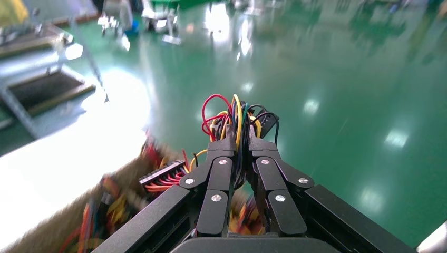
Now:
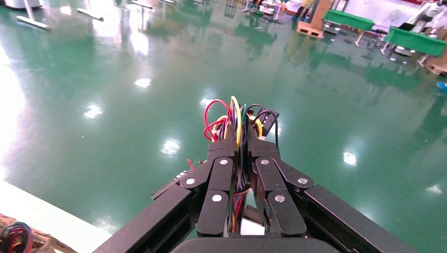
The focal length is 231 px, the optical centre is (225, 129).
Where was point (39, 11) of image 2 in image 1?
[177, 33]
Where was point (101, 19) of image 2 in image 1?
[219, 31]
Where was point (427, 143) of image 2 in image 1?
out of view
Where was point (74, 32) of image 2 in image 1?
[199, 44]
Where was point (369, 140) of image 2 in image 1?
out of view
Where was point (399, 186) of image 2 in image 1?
out of view
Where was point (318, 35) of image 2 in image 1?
out of view
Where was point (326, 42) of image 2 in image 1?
out of view
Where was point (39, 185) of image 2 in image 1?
hidden
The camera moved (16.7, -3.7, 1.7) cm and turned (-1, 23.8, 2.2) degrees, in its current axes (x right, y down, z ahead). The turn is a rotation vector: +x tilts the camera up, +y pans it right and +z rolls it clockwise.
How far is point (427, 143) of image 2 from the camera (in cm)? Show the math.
Same point in image 1: out of view, so can't triangulate
Estimated depth ~ 251.0 cm
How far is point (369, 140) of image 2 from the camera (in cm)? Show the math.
Same point in image 1: out of view, so can't triangulate
Estimated depth ~ 233.9 cm
